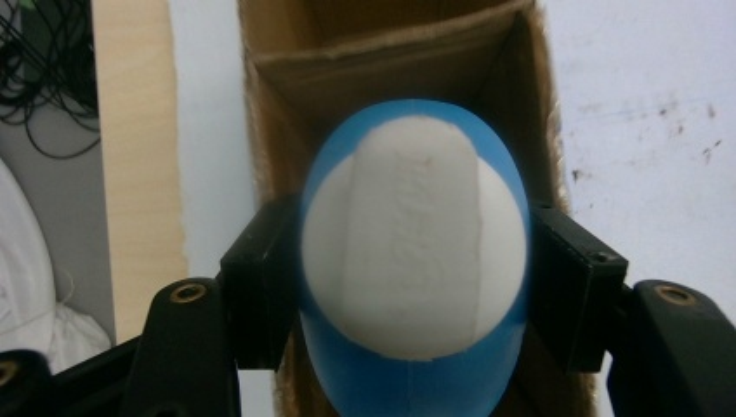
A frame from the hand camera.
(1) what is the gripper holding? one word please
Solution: bottle
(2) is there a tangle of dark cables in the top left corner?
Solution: yes, there is
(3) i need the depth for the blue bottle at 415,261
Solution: 6.7 centimeters
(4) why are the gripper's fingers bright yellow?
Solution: they're black, not yellow
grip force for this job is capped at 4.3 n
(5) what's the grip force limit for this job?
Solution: the grip force is capped at 4.3 n.
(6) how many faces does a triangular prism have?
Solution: five faces
